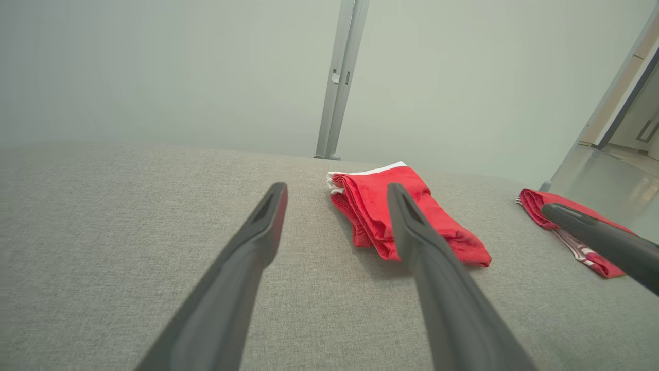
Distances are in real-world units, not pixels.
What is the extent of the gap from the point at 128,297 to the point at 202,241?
0.243ft

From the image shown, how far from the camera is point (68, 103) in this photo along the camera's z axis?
630mm

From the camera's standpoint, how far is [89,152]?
36.8 cm

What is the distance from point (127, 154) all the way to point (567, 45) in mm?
1203

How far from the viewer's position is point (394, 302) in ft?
0.778

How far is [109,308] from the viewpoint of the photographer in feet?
0.608

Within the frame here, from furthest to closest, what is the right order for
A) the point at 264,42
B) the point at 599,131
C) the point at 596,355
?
the point at 599,131 > the point at 264,42 > the point at 596,355

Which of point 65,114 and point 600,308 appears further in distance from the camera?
point 65,114

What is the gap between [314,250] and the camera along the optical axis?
0.889 ft

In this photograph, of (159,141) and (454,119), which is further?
(454,119)

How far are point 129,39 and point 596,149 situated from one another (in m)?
4.764

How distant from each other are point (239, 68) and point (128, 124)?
0.352m

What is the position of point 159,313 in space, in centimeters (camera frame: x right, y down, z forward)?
(-13.2, 10.7, 19.0)

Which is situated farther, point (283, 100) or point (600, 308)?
point (283, 100)

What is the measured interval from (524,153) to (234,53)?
107.4 cm

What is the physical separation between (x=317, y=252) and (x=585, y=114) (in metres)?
1.201

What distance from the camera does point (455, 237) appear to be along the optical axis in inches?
10.54

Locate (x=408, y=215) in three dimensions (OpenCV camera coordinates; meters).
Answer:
(0.028, 0.014, 0.088)

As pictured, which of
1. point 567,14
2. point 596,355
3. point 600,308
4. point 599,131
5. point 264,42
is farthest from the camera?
point 599,131

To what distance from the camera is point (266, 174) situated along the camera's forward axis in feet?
1.290

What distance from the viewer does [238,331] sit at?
62mm

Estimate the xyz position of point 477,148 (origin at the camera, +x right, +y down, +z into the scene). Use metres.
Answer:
(0.541, -0.106, 0.910)

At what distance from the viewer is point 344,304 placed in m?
0.226
